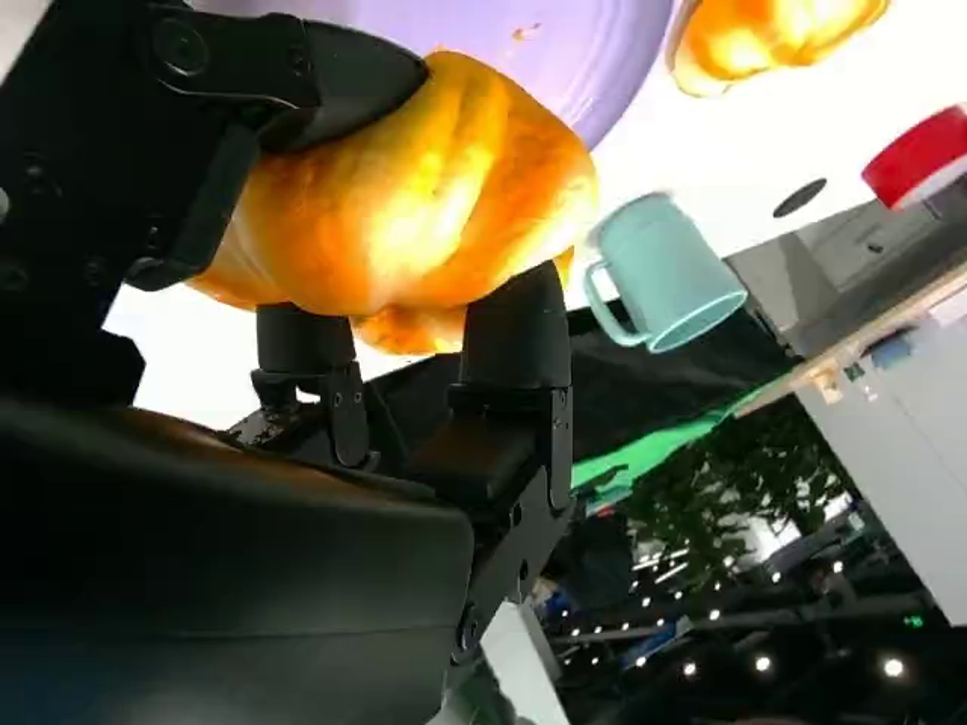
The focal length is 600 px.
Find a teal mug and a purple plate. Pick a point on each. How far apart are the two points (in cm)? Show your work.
Teal mug: at (680, 290), depth ≈ 40.2 cm
Purple plate: at (582, 56), depth ≈ 25.2 cm
Difference across the image ≈ 12.2 cm
Depth difference = 40.2 − 25.2 = 15.0 cm
Total distance = √(difference across the image² + depth difference²) = √(12.2² + 15.0²) = 19.3 cm
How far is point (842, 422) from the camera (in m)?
2.064
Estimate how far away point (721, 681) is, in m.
4.819
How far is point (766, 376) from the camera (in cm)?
96.5
